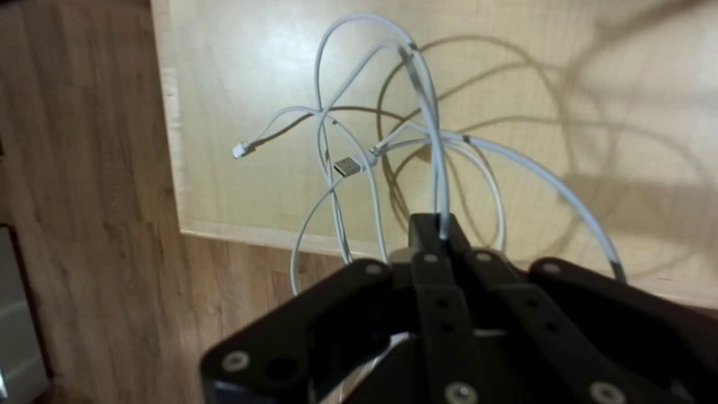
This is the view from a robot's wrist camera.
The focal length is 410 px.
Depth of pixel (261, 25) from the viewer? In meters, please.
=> ~0.324 meters
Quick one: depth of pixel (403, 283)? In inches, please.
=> ~4.8 inches
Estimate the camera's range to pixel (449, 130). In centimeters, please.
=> ~30.6 centimeters
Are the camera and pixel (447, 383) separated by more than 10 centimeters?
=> No
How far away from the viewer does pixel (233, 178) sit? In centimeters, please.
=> ~37.2 centimeters
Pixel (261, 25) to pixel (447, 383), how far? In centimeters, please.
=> ~31.9 centimeters
